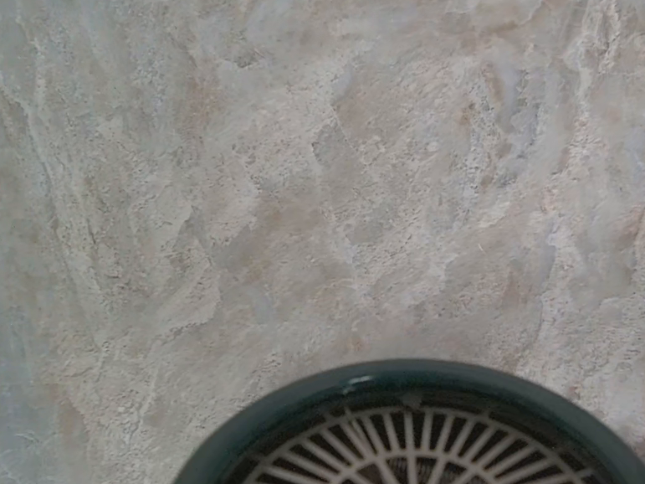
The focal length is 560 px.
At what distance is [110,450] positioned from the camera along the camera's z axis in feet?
0.957

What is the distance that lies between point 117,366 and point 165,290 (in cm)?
4.1

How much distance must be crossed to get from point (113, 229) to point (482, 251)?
186 mm

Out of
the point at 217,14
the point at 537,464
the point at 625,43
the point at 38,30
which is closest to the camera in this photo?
the point at 537,464

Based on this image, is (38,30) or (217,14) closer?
(217,14)

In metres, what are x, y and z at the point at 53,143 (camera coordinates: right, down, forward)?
(-0.135, -0.048, 0.329)

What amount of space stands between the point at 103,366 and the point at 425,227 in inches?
6.69

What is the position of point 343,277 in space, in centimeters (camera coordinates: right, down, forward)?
(1.2, 1.6, 26.9)

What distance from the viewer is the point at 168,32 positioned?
319mm

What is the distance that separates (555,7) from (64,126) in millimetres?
258

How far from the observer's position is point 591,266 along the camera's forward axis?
0.766ft

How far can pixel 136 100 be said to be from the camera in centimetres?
31.8

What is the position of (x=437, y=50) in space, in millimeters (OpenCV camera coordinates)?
(58, -87, 271)

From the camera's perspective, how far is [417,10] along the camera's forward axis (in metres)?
0.278

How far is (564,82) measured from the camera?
0.249 meters

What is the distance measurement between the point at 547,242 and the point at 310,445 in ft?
0.636

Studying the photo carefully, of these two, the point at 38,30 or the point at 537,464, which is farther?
the point at 38,30

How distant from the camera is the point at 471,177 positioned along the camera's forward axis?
25.6cm

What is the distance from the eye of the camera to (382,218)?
26.7 centimetres

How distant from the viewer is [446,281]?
253mm

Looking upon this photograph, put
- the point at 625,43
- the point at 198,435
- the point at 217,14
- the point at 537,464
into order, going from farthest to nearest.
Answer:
the point at 217,14 → the point at 198,435 → the point at 625,43 → the point at 537,464

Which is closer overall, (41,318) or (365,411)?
(365,411)

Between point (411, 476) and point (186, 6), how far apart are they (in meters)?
0.294
